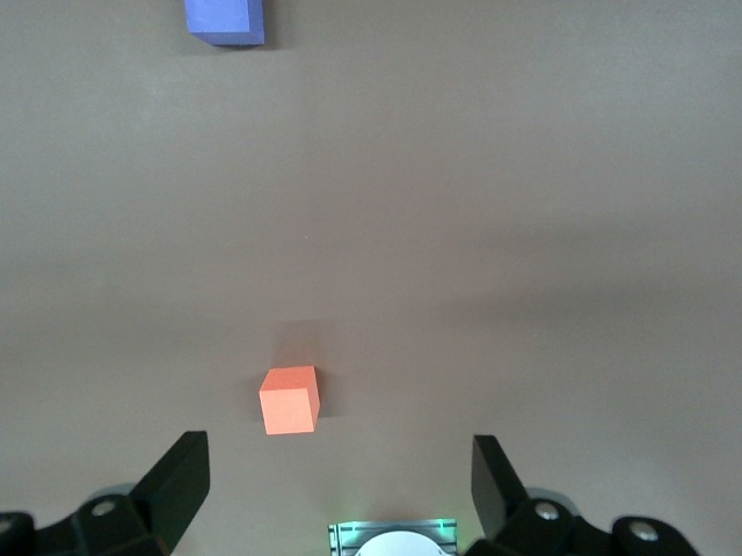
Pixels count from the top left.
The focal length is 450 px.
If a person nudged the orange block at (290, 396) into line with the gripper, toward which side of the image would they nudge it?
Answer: right
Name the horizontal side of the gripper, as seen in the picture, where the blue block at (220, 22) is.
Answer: left
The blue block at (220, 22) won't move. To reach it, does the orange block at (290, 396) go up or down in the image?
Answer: up
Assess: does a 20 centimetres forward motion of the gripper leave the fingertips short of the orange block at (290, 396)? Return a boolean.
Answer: true
